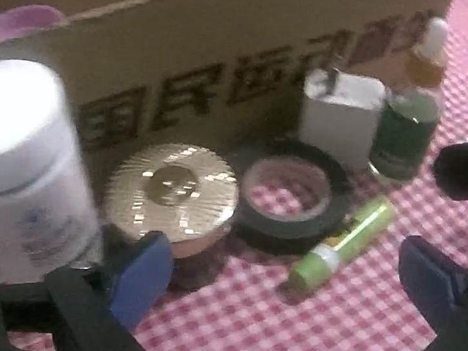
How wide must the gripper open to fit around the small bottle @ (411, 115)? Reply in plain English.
Approximately 1.0 in.

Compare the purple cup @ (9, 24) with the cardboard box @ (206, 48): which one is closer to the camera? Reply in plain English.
The cardboard box is closest.

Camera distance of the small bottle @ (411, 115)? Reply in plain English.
Looks like 9.6 in.

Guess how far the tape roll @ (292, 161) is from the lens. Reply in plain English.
The camera is 10.2 in from the tape roll @ (292, 161).

